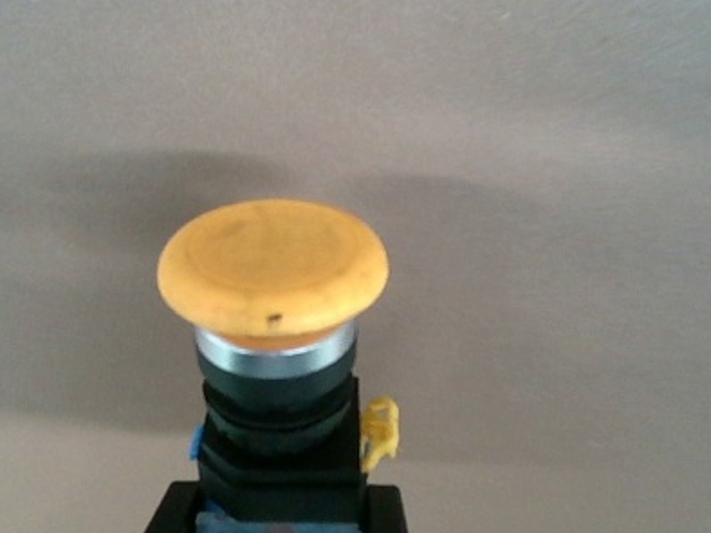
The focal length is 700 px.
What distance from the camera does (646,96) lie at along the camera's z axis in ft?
0.53

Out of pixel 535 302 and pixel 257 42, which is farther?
pixel 535 302

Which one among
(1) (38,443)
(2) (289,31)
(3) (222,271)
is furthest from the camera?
(1) (38,443)

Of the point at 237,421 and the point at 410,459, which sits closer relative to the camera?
the point at 237,421

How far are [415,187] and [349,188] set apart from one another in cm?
1.6

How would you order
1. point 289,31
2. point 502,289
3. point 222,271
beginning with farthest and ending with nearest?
point 502,289 → point 289,31 → point 222,271

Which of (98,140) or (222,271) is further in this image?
(98,140)

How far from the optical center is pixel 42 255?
7.03 inches

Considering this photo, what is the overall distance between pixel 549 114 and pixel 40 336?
0.475ft

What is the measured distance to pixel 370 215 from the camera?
6.84 inches

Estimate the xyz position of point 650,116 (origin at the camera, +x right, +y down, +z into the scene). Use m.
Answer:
(0.067, -0.034, 0.163)

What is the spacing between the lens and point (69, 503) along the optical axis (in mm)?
216

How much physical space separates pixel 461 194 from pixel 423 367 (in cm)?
5.1

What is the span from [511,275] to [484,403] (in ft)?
0.13

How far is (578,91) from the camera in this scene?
161mm

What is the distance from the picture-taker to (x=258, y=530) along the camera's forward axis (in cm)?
13.4

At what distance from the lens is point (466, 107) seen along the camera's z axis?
0.16 meters

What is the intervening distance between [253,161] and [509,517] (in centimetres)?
13.6

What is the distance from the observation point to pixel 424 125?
16.4cm

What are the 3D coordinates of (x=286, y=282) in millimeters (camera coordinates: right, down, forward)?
(-11, 3, 110)

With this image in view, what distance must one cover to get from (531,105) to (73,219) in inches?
4.52

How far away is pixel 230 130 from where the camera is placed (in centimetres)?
16.5

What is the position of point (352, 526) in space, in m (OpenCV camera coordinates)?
(-0.001, 0.051, 0.135)
